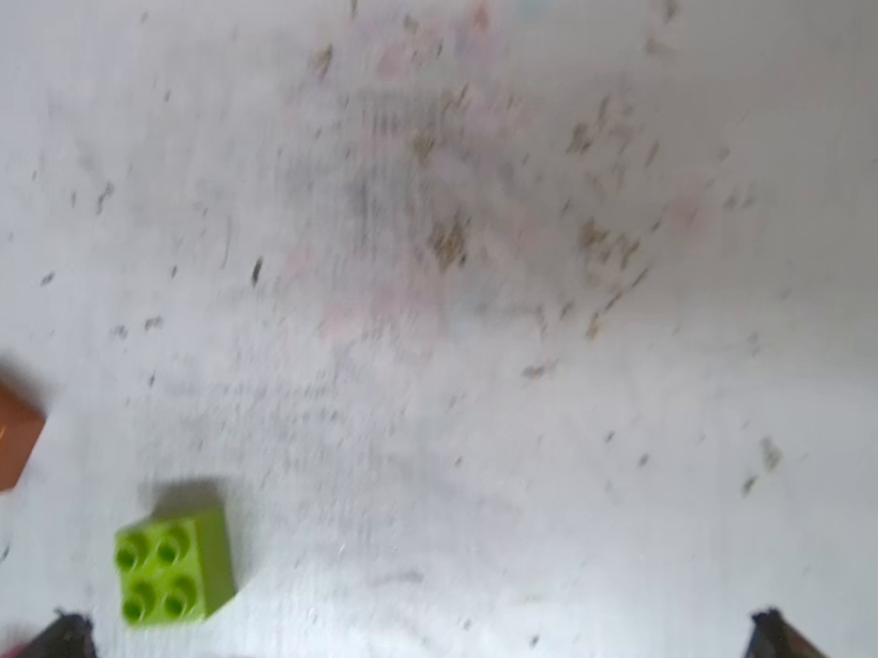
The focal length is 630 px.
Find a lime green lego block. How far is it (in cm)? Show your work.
Pixel: (176, 577)
Edge pixels: (120, 577), (230, 561)
Size in pixels = sqrt((230 - 120)^2 + (577 - 561)^2) = 111 px
Actual size: about 3.8 cm
Depth = focal length * actual size / size in pixels = 630 * 3.8 / 111 = 21.6 cm
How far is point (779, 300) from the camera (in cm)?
19.8
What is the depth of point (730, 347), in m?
0.200
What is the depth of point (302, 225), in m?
0.233
